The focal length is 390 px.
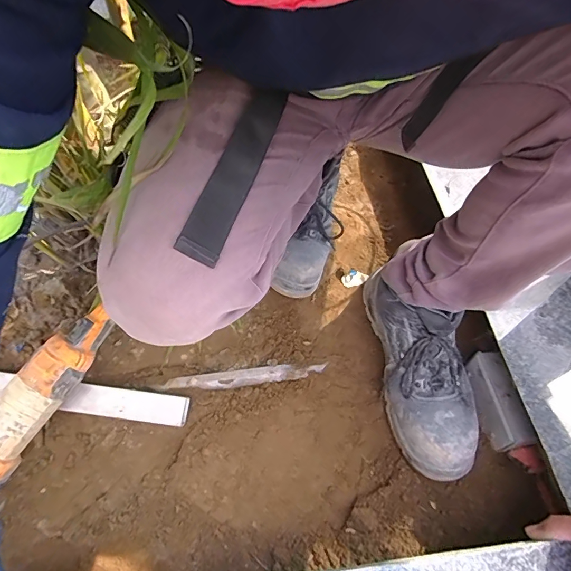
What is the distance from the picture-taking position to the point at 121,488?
0.499m

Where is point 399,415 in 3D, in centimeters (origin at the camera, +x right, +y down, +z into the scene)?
(14.5, 16.5, 50.0)

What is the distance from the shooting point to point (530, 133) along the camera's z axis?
258 millimetres

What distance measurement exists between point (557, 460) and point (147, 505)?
0.470 meters

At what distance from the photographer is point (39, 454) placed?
1.733ft

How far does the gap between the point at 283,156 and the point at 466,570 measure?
0.407 metres

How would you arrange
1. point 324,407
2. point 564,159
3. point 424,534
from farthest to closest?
point 324,407
point 424,534
point 564,159

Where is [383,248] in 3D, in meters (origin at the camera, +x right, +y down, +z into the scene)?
(0.169, -0.064, 0.681)

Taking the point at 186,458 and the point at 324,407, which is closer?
the point at 186,458

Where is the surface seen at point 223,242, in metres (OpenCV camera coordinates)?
(-0.046, -0.032, 0.289)

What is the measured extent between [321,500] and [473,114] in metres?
0.459

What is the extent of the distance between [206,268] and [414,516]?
0.406 metres

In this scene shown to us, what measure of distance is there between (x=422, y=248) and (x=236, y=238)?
0.249 metres

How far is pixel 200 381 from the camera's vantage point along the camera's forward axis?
57.2 cm

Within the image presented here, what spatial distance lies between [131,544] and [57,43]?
0.514m

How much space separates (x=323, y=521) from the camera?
1.581 feet

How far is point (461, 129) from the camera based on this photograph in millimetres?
334

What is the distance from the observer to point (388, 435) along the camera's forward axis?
0.542 m

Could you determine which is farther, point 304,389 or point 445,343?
point 304,389

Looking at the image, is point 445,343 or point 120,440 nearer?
point 445,343

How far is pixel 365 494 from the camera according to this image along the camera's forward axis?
0.490 m

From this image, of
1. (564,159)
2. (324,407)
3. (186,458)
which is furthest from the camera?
(324,407)

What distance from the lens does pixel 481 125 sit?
0.315m
